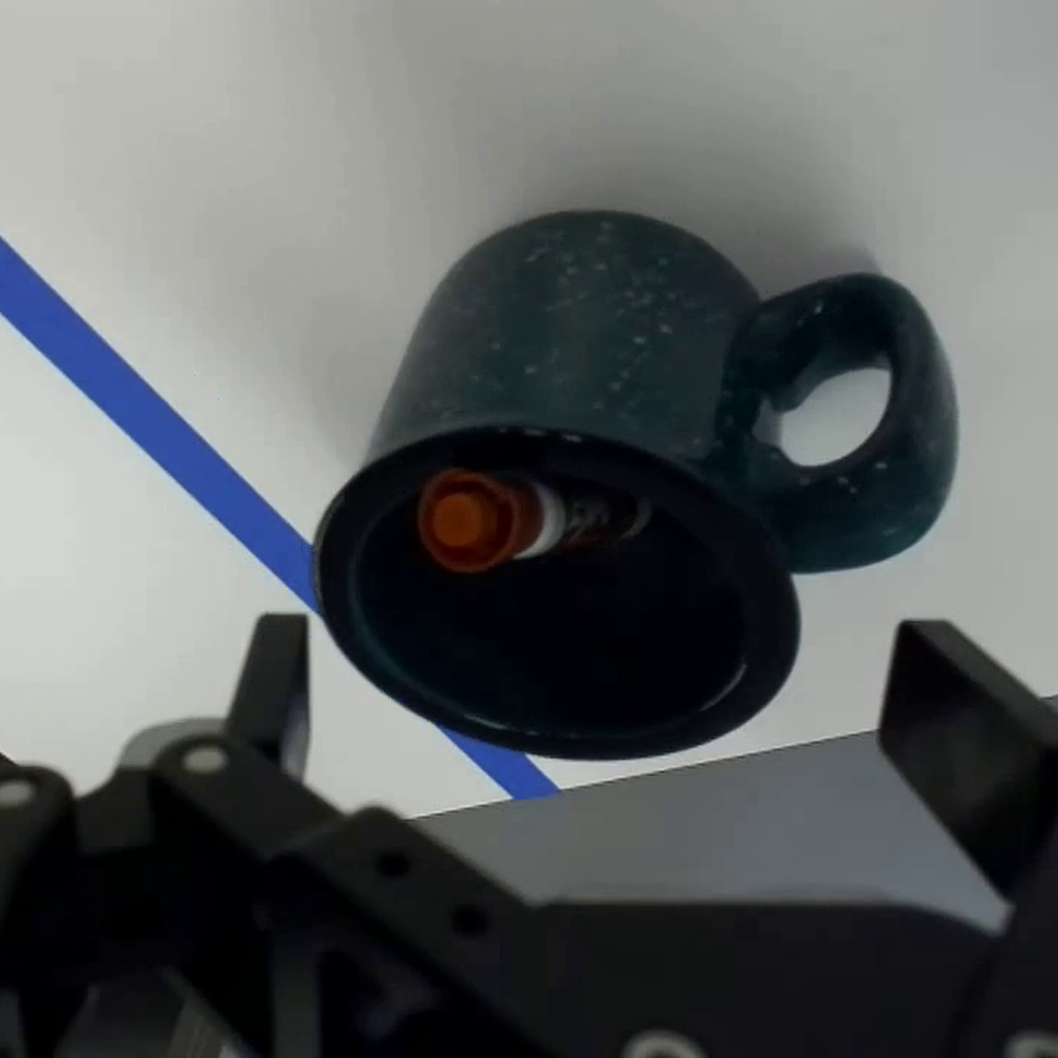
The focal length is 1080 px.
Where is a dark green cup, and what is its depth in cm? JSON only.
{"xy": [600, 362], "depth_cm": 20.9}
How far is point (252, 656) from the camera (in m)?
0.140
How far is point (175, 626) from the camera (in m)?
0.429
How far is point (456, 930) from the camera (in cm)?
8.4
